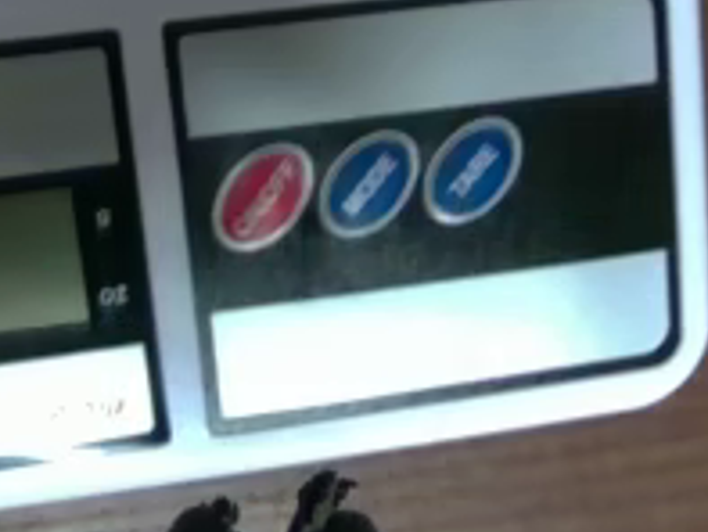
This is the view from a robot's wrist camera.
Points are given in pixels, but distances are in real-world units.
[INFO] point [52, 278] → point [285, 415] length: 3.7 cm.
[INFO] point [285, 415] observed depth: 16.2 cm.
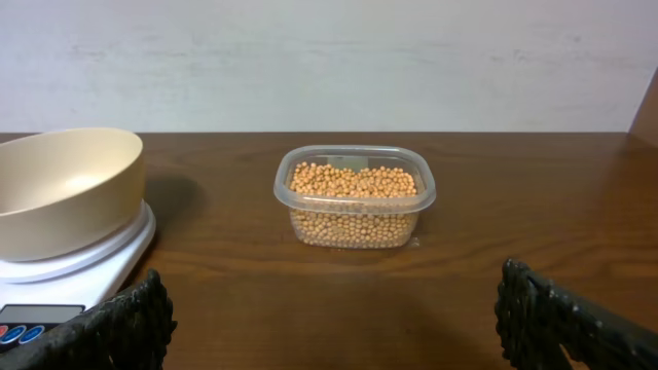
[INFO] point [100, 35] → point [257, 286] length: 50.1 cm.
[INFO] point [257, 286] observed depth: 31.3 cm.
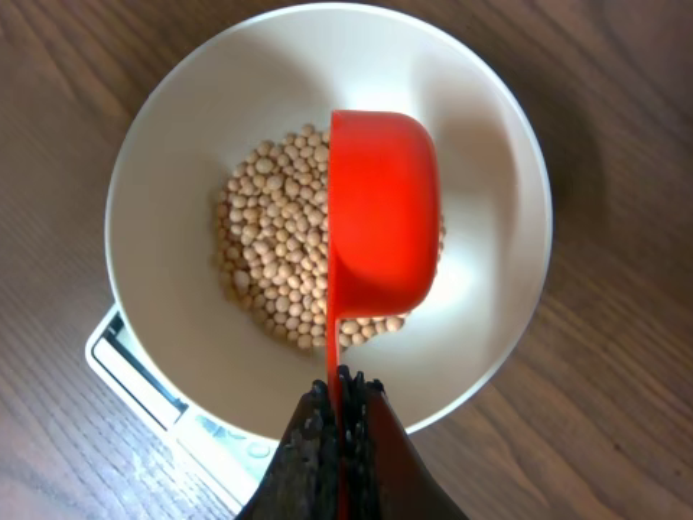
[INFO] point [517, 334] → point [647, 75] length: 19.8 cm.
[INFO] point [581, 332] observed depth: 25.8 cm.
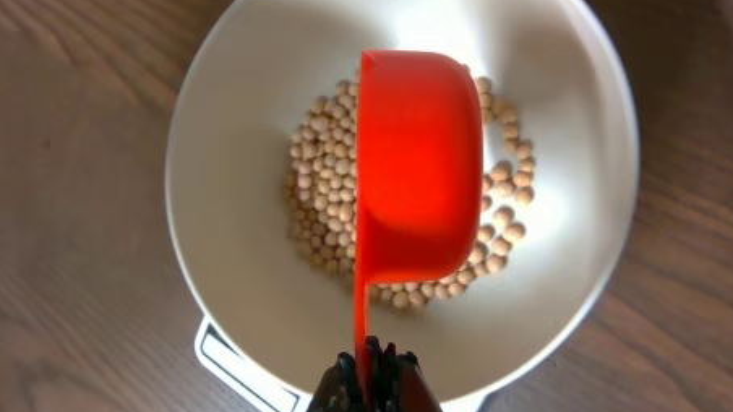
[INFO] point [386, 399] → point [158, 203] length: 29.7 cm.
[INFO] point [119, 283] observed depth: 34.6 cm.
